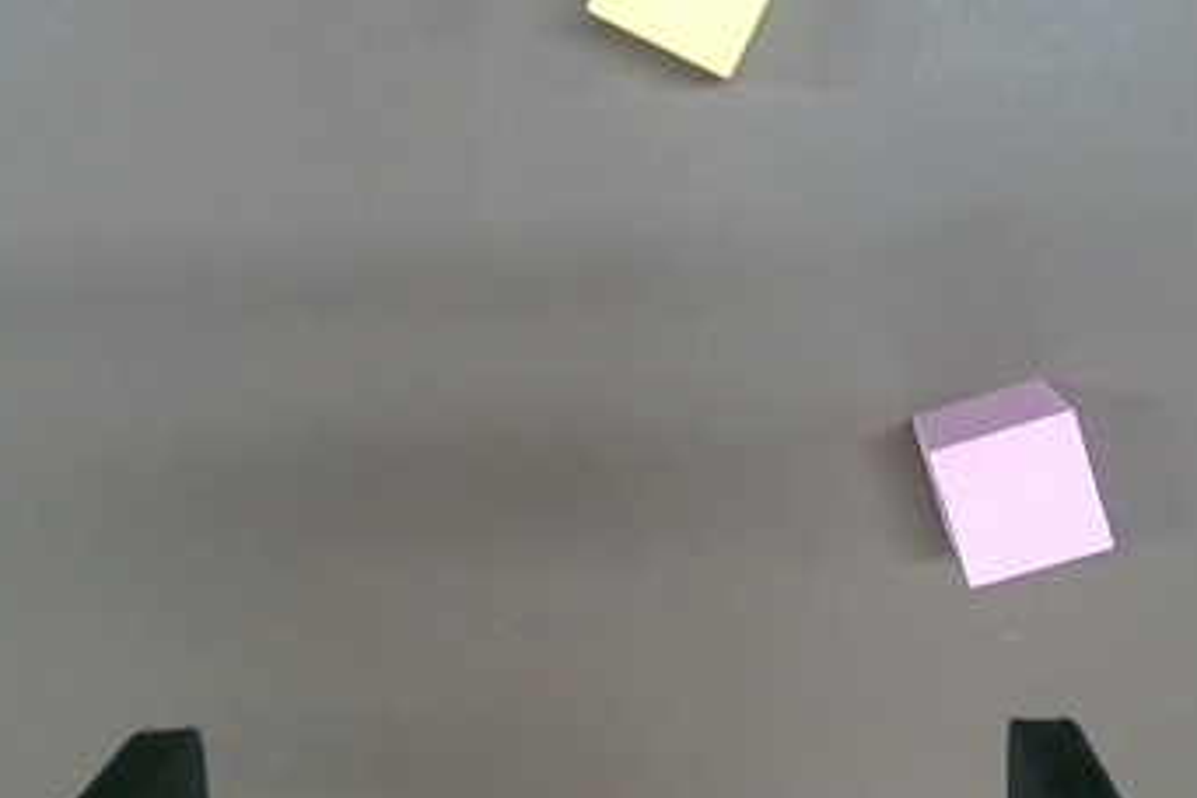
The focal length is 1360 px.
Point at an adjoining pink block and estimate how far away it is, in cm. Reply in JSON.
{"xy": [1006, 456], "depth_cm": 53.9}
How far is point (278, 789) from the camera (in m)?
0.639
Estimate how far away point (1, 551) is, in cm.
63.2
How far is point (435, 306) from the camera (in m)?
0.607
